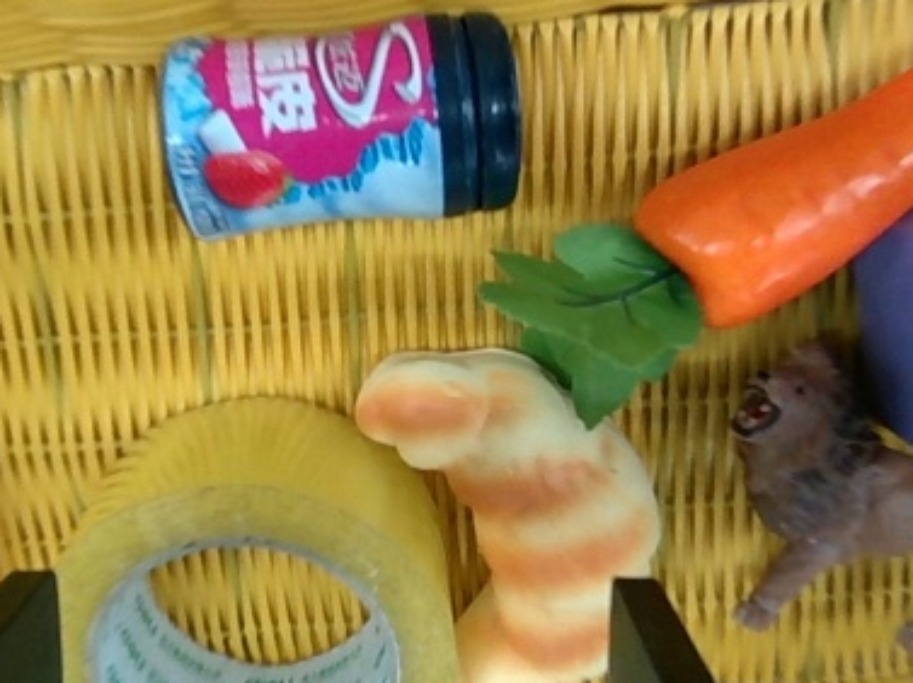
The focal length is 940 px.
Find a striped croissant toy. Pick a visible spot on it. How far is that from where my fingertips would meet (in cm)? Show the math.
Where the fingertips would meet: pixel (344, 599), depth ≈ 16.4 cm
Striped croissant toy: pixel (558, 495), depth ≈ 24.5 cm
Forward = object depth - fingertip depth = 24.5 - 16.4 = 8.1 cm
Right of the fingertips ≈ 5.1 cm
Down from the fingertips ≈ 0.2 cm
Distance = √(forward² + right² + down²) = √(8.1² + 5.1² + 0.2²) = 9.6 cm
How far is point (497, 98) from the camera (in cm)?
20.6
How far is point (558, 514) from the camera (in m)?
0.25
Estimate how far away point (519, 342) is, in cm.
27.2
